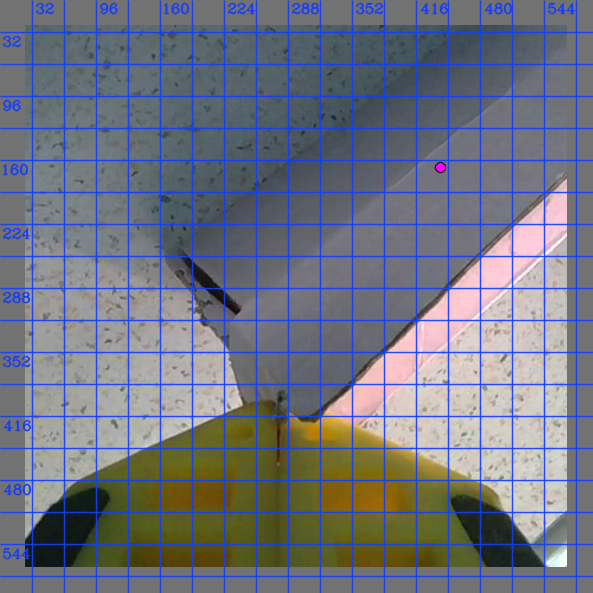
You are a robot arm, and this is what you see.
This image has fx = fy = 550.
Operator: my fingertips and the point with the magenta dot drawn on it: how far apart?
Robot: 70 mm
